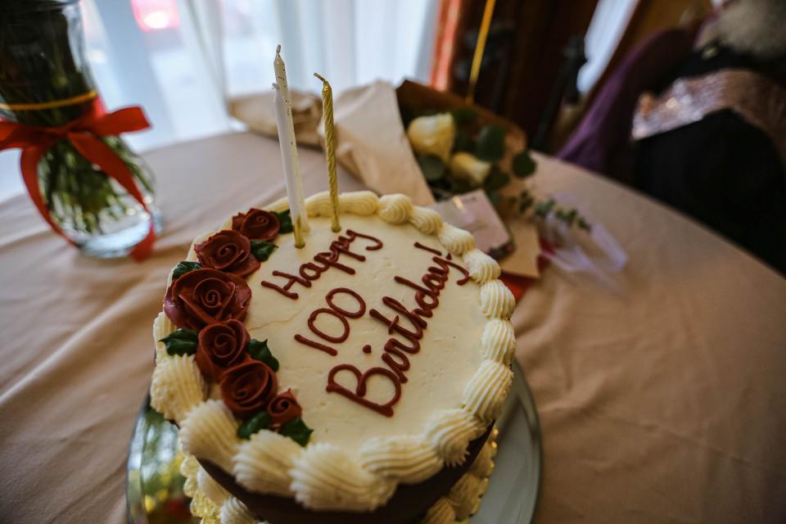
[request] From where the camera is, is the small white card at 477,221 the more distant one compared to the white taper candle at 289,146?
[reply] yes
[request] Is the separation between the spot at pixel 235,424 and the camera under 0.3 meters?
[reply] yes
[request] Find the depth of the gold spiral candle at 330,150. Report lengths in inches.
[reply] about 10.2 inches
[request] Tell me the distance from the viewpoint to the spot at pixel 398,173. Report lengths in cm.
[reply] about 40.4 centimeters
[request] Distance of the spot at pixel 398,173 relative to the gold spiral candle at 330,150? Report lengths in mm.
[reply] about 151 millimeters
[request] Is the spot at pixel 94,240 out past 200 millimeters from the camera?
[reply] yes
